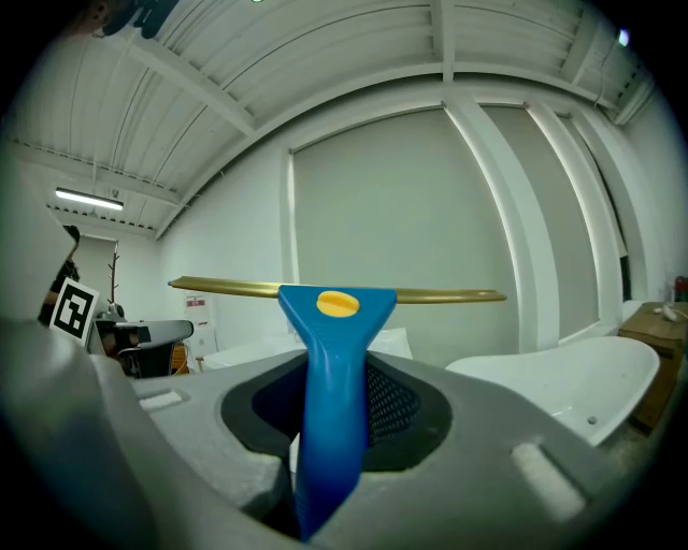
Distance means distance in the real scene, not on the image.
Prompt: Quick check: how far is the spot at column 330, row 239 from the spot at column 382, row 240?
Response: 377 millimeters

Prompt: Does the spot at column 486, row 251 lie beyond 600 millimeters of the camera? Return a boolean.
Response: true

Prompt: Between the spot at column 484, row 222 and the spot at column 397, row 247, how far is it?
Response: 613 millimeters

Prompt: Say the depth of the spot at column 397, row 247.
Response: 1019 millimeters

